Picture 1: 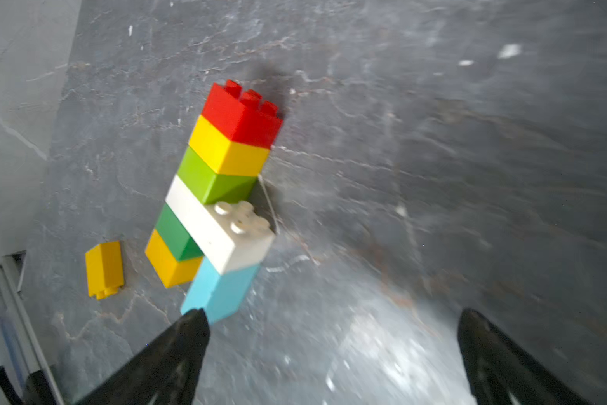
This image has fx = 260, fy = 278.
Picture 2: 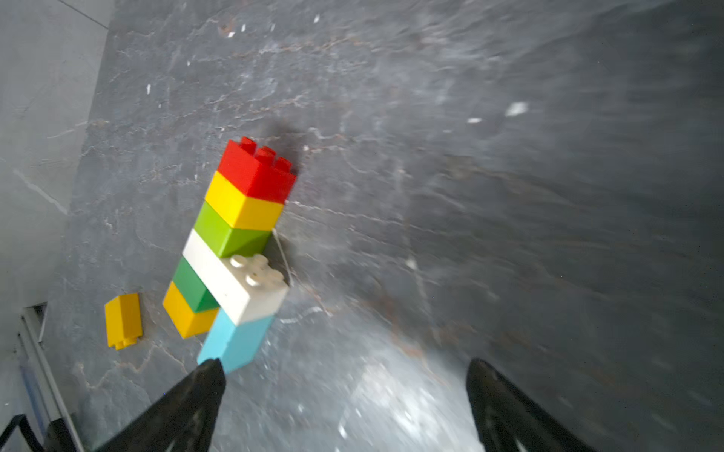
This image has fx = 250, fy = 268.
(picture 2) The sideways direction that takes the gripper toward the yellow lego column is left.
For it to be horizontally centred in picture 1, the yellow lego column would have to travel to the right.
